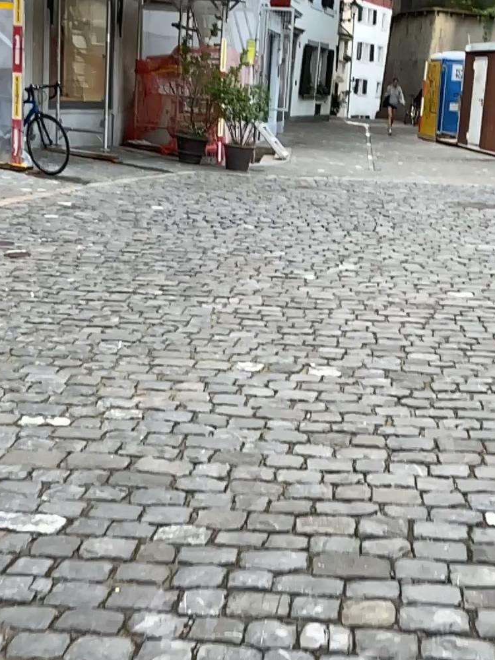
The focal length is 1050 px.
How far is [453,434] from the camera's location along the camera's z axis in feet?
12.6

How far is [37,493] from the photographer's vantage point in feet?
10.6

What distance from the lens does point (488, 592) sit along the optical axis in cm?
266

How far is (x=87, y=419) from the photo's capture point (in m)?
3.92

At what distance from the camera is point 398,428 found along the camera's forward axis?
388cm

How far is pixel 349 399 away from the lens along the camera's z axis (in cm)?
421

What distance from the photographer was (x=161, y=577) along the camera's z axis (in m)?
2.72

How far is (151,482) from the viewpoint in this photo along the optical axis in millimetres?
3338

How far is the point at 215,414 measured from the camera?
4005 millimetres
